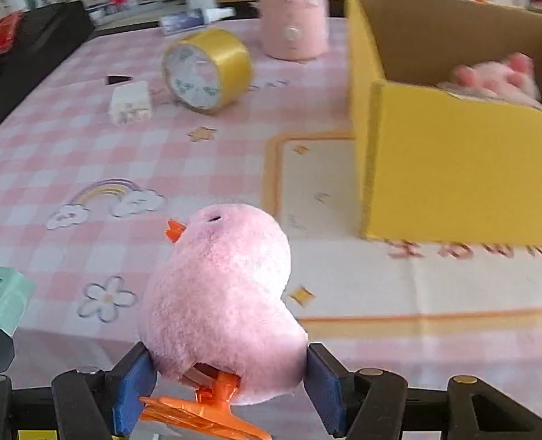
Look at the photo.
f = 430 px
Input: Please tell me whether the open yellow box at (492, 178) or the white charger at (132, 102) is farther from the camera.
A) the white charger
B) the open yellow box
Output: A
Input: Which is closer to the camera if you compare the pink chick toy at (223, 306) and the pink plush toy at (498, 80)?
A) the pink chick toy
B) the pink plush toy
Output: A
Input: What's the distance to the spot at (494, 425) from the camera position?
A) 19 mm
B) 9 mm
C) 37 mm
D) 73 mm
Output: D
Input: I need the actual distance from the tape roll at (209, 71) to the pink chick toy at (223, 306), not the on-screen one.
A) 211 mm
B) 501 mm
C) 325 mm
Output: C
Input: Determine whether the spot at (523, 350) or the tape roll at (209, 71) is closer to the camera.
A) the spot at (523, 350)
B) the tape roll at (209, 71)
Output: A
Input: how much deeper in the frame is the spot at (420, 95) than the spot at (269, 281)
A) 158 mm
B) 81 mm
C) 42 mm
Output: B
